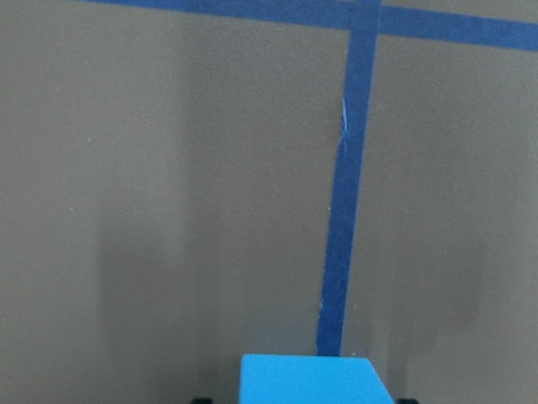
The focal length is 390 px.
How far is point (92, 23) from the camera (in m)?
0.140
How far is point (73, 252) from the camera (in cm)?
14.7
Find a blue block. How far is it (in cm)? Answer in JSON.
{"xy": [273, 379], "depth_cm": 13.3}
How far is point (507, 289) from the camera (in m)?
0.157
